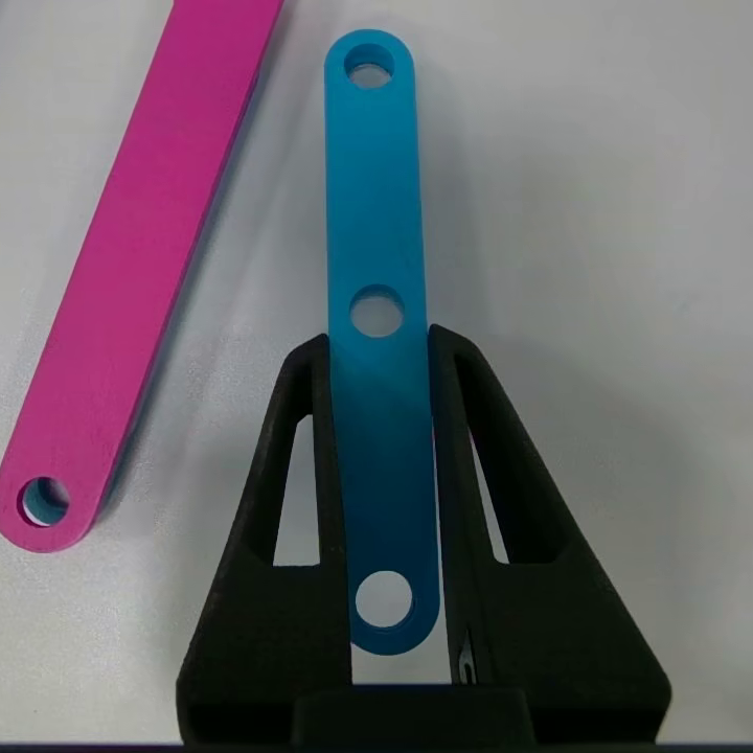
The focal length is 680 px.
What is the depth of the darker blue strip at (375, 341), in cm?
12.6
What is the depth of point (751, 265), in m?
0.146
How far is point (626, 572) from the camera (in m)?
0.140
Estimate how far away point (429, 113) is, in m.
0.147
